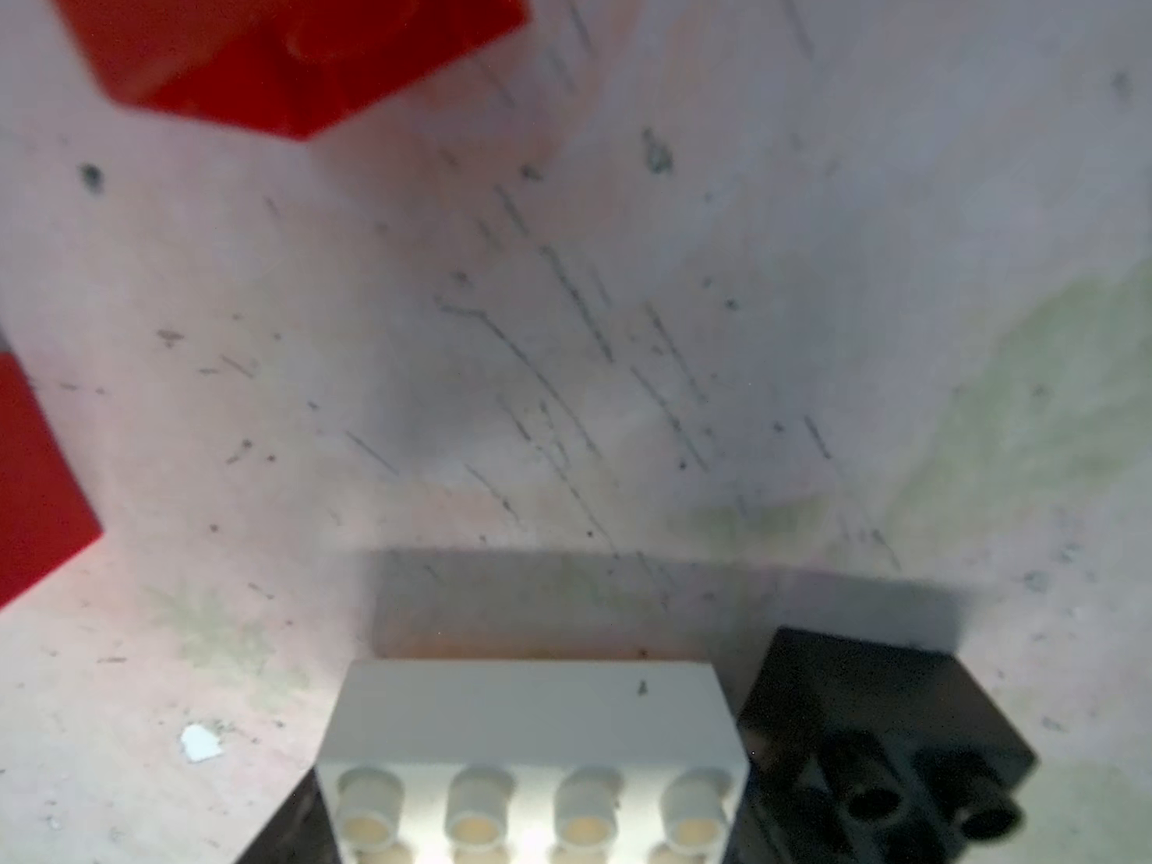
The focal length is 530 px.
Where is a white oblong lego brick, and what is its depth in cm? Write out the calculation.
Location: (368, 812)
Endpoints: (363, 851), (374, 770)
Apparent size = sqrt((374 - 363)^2 + (851 - 770)^2) = 82 px
Real size ≈ 1.1 cm
Distance from the camera = focal length * real size / apparent size = 530 * 1.1 / 82 = 7.1 cm
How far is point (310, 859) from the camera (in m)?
0.075
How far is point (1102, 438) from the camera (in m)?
0.074
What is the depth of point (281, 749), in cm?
11.8
